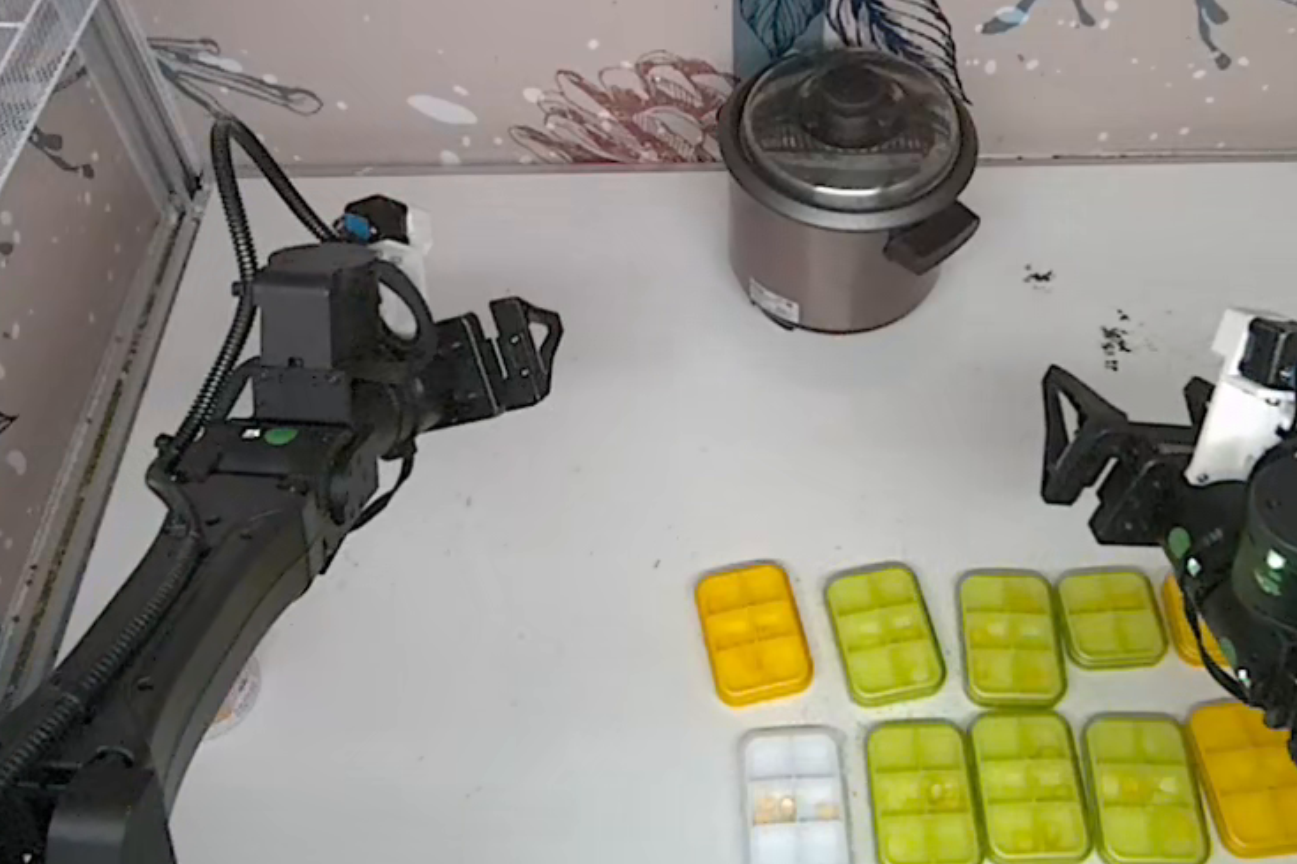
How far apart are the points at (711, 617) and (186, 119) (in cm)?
72.4
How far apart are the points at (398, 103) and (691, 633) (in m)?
0.59
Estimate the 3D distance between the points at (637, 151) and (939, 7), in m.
0.32
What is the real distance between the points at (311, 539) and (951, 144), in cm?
59.8
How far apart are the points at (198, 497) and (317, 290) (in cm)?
12.1
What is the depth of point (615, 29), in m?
1.17
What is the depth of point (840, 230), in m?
0.99
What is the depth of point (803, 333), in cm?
109.6
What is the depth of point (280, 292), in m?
0.66
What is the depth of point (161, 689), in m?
0.48
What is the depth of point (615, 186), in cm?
126.8
